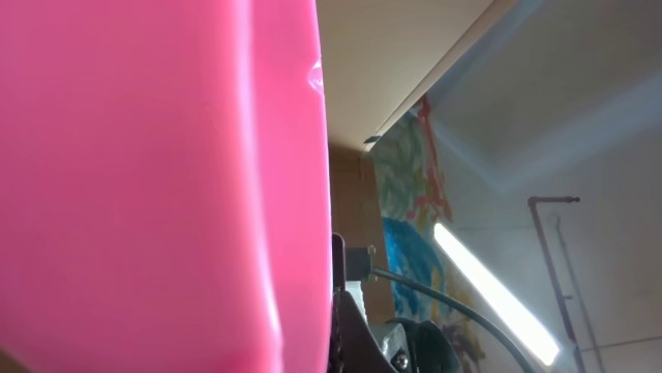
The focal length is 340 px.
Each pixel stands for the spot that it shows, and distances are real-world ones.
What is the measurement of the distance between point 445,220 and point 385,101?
2.538 metres

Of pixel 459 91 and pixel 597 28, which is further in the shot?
pixel 459 91

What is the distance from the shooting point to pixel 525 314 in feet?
6.617

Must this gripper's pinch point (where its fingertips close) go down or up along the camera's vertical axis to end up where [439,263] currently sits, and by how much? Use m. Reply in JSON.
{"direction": "down", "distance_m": 0.637}

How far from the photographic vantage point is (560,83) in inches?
97.94

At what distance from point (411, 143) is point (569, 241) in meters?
1.623

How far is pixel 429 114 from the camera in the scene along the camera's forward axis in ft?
12.023

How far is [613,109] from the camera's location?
88.27 inches

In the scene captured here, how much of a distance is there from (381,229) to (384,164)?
2.340 m

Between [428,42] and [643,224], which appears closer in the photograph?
[428,42]

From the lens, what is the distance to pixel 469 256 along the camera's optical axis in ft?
7.667

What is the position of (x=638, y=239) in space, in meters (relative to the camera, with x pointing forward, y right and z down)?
(2.268, 2.096, 0.356)

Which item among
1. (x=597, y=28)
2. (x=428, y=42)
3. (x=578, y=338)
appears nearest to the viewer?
(x=428, y=42)

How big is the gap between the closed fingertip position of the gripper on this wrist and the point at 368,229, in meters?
0.973

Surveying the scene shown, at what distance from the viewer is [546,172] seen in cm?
272.2

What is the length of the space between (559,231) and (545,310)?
2.099ft

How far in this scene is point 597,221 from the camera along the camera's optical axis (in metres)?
2.463

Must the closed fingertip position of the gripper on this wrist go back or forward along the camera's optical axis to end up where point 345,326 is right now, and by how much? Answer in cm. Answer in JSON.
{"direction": "back", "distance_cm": 2.3}

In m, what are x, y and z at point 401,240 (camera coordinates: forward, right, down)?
(3.030, 0.631, 0.480)

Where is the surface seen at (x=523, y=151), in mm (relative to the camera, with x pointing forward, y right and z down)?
(2848, 1640, -305)

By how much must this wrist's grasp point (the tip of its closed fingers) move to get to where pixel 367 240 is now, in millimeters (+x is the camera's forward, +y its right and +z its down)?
(947, 112, 131)

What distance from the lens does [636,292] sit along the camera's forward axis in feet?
7.619

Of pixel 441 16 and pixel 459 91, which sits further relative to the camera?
pixel 459 91

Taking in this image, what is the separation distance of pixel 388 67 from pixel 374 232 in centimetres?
53.3

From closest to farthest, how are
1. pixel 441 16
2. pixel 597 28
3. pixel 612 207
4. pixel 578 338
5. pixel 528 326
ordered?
1. pixel 441 16
2. pixel 528 326
3. pixel 597 28
4. pixel 612 207
5. pixel 578 338

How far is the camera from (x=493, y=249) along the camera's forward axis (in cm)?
301.6

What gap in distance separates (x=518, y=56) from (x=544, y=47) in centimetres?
21.0
